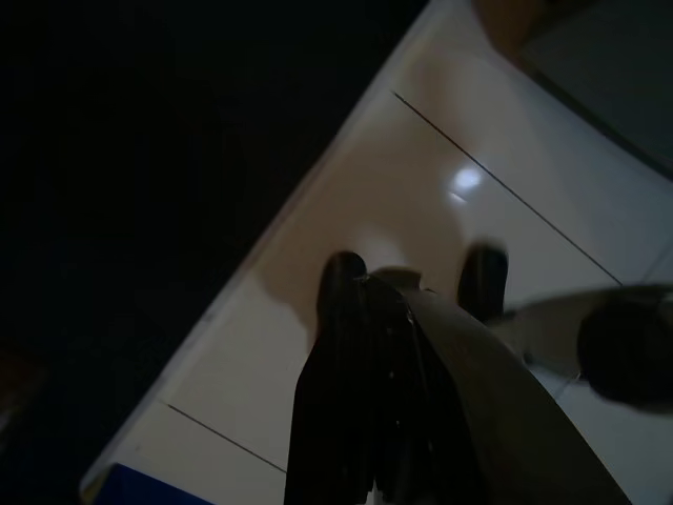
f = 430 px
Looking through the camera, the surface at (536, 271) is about 710 millimetres away.
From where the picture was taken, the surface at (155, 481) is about 692 millimetres away.
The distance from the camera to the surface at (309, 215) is 657 millimetres.
